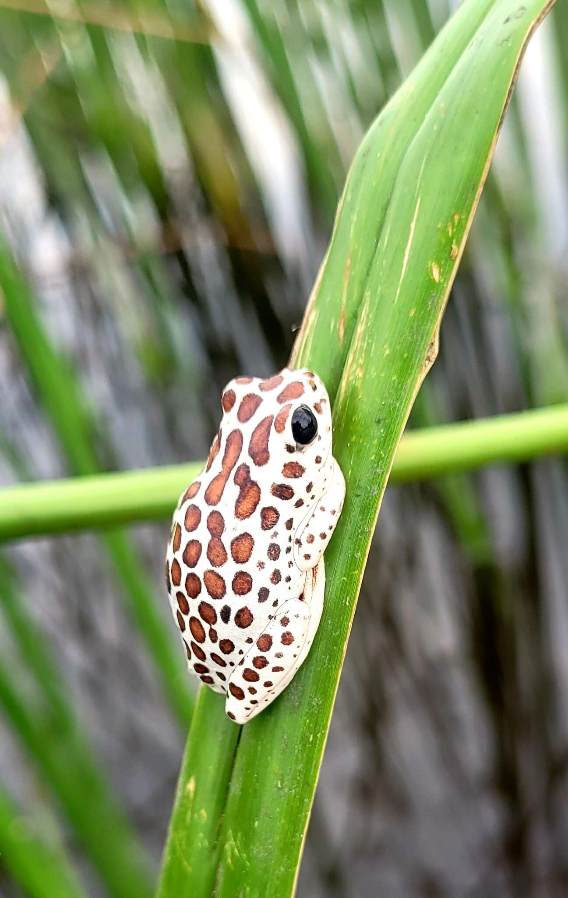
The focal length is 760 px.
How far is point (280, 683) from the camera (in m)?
0.052
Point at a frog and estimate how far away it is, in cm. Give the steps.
Pixel: (257, 540)
Edges: (230, 716), (284, 368)
Size in pixels = √((284 − 230)² + (716 − 368)²) = 352 px
True size ≈ 2.6 cm
Depth = focal length × true size ÷ size in pixels = 760 × 2.6 ÷ 352 = 5.6 cm
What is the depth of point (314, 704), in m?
0.050
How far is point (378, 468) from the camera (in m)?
0.049
